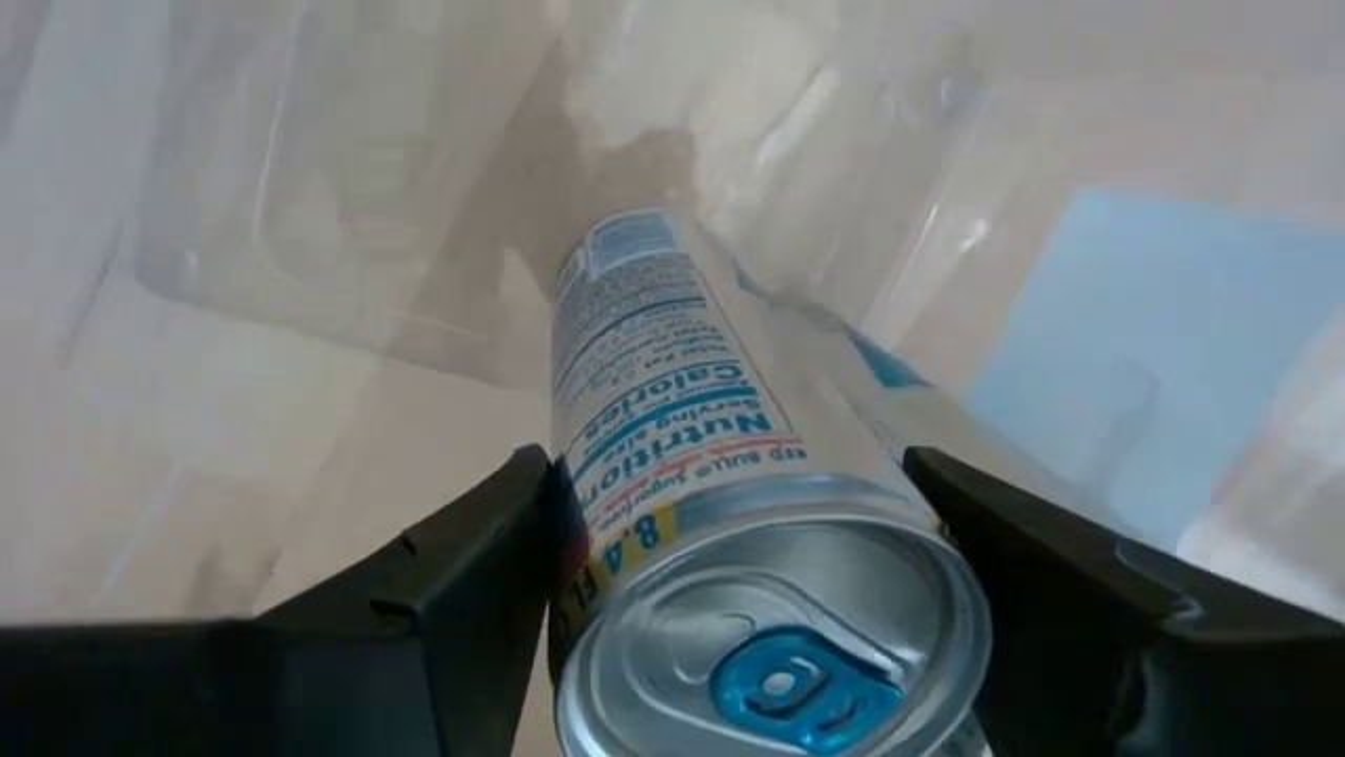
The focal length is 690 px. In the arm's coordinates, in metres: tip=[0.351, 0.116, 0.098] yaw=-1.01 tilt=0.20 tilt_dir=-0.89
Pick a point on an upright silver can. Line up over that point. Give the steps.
Upright silver can: at (673, 421)
Spot straight below the gripper: (735, 492)
Gap right in the image ≈ -0.013 m
Gap up in the image ≈ 0.019 m
Image right, in the arm's axes = (cos(yaw), sin(yaw)) = (cos(-1.01), sin(-1.01)) = (0.532, -0.847)
Image up, in the arm's axes = (-sin(yaw), cos(yaw)) = (0.847, 0.532)
Move = gap right × image right + gap up × image up = -0.013 × (0.532, -0.847) + 0.019 × (0.847, 0.532) = (0.009, 0.021) m
Target = tip + move = (0.351, 0.116) + (0.009, 0.021) = (0.360, 0.137) m
Length of the move = √(0.009² + 0.021²) = 0.023 m
Lined up to begin with (within 0.02 m)? 0.023 ≥ 0.02, so no
